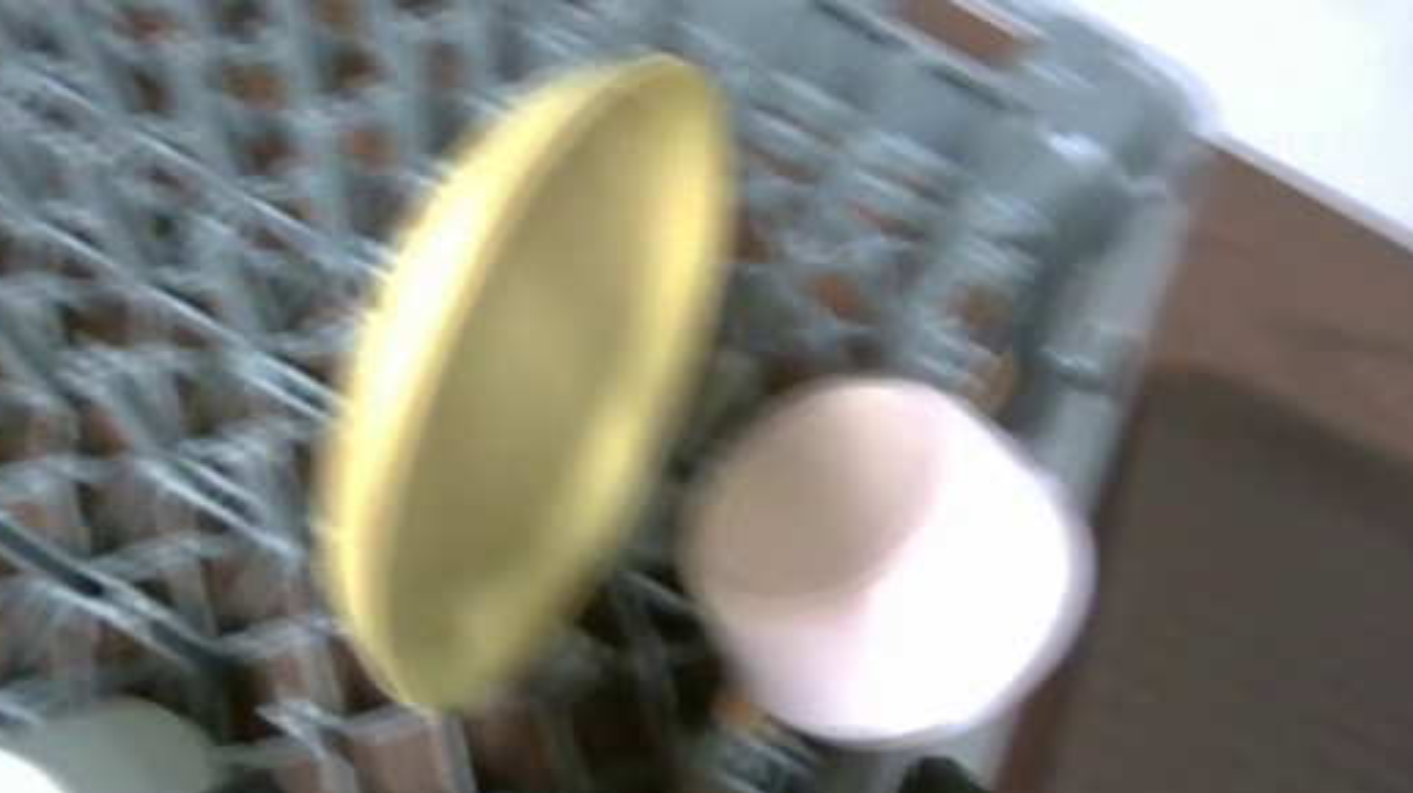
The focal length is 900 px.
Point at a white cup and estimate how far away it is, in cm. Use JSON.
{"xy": [887, 544], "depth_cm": 24.7}
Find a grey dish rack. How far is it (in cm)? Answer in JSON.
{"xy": [39, 248], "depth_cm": 35.0}
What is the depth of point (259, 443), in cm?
32.9
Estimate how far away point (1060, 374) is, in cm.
30.6
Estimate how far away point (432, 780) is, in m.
0.307
